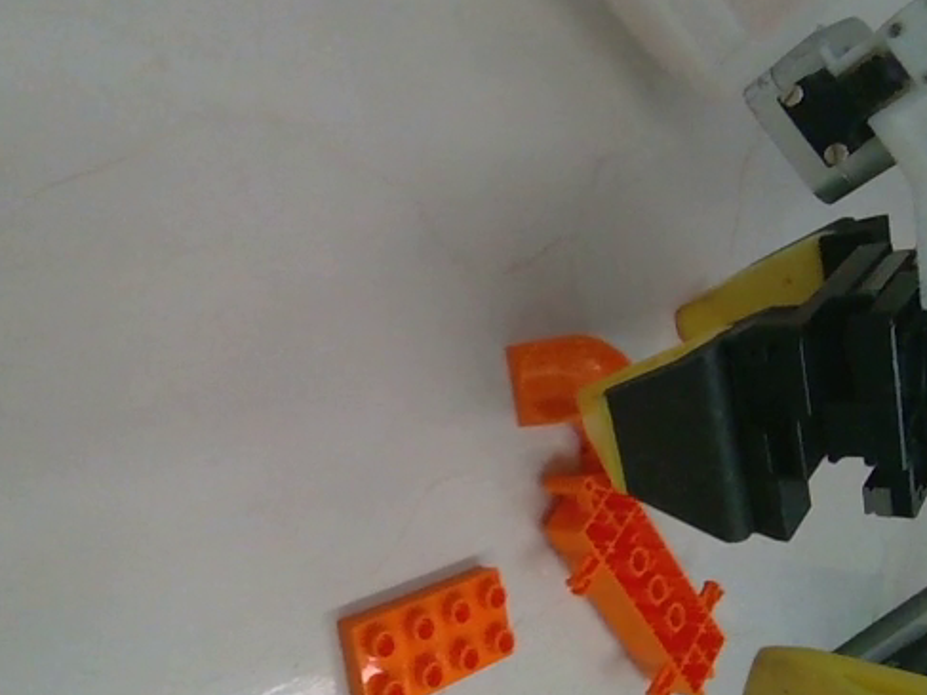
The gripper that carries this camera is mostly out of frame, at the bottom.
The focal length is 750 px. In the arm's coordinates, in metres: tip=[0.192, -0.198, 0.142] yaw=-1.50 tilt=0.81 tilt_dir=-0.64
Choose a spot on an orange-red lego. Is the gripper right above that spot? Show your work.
Orange-red lego: at (406, 648)
Where the gripper would land: (95, 595)
Gap right in the picture ~ 0.096 m
Gap up in the picture ~ -0.022 m
Picture right, in the arm's axes = (cos(yaw), sin(yaw)) = (cos(-1.50), sin(-1.50)) = (0.071, -0.997)
Picture up, in the arm's axes = (-sin(yaw), cos(yaw)) = (0.997, 0.071)
Move = gap right * picture right + gap up * picture up = 0.096 * (0.071, -0.997) + (-0.022) * (0.997, 0.071) = (-0.015, -0.097) m
New position = tip + move = (0.192, -0.198) + (-0.015, -0.097) = (0.177, -0.295) m
Length of the move = sqrt((-0.015)**2 + (-0.097)**2) = 0.098 m
Lined up (within 0.02 m)? 0.098 >= 0.02, so no
